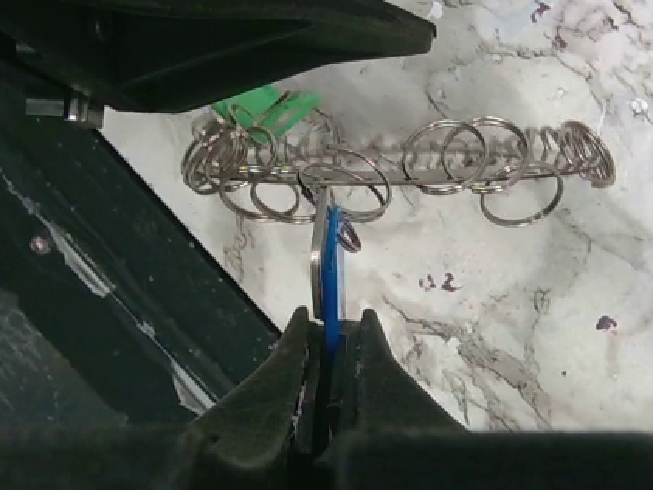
The real-world distance between the spot at pixel x=582, y=424 and the spot at pixel x=607, y=86 is approximately 172 millimetres.
Between the spot at pixel x=607, y=86 and the spot at pixel x=279, y=171, the greater distance from the camera belongs to the spot at pixel x=279, y=171.
The spot at pixel x=560, y=292 and the spot at pixel x=44, y=193 are 294 millimetres apart.
